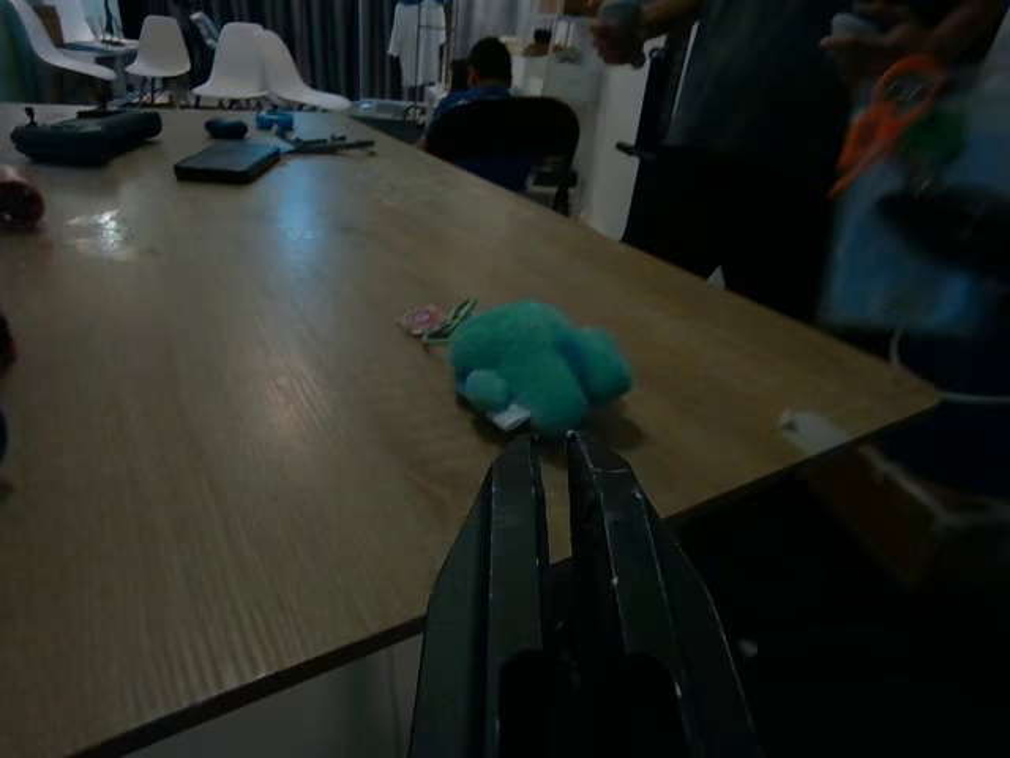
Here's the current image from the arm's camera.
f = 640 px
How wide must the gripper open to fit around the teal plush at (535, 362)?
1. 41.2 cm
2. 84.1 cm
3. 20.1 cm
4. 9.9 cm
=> 4
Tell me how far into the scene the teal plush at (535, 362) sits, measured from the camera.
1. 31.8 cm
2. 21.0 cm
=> 1
